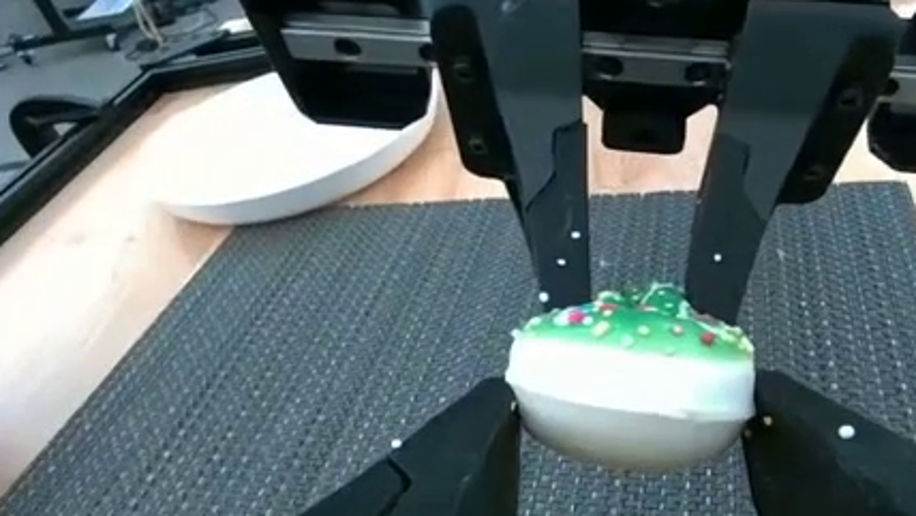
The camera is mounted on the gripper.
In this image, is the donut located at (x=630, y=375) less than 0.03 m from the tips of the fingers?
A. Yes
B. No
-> A.
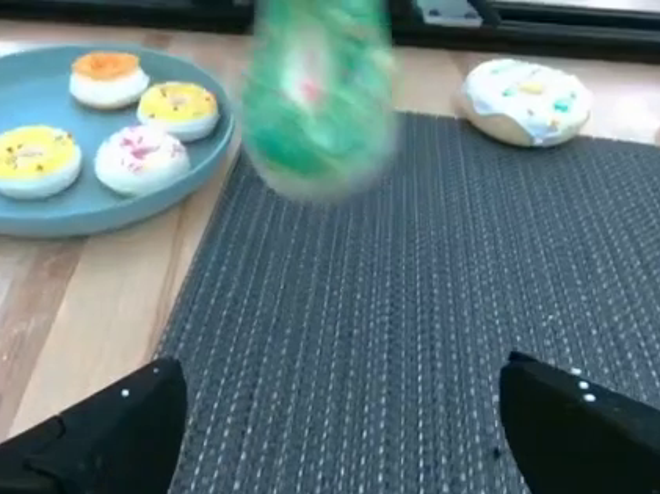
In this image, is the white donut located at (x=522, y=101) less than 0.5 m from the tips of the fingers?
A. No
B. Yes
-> B.
